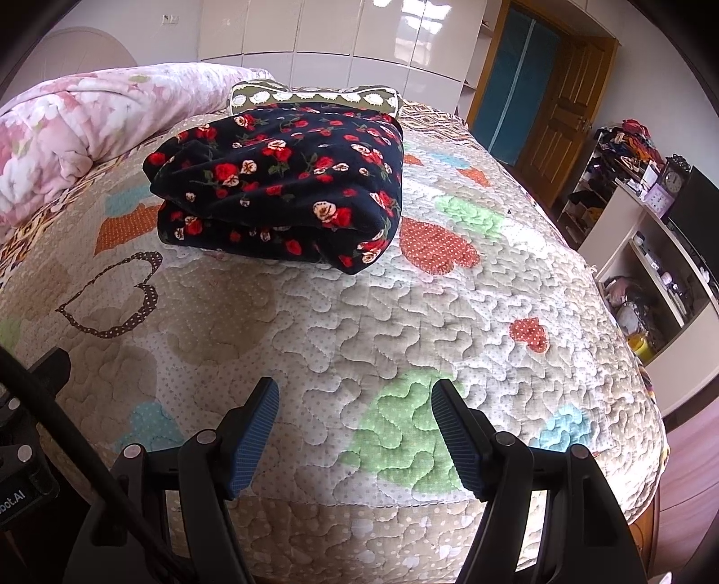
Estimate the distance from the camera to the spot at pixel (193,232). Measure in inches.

It's 8.1in away.

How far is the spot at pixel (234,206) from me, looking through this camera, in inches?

It's about 7.1in away.

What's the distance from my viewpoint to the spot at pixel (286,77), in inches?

59.9in from the camera.

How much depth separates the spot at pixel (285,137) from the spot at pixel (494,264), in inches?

Roughly 3.2in farther from the camera.

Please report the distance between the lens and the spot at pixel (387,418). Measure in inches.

6.4in.

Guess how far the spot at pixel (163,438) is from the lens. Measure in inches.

It's roughly 4.8in from the lens.

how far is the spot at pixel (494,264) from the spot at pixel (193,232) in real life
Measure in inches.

I get 12.1in.

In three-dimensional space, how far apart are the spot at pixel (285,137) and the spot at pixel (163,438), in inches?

About 9.7in apart.

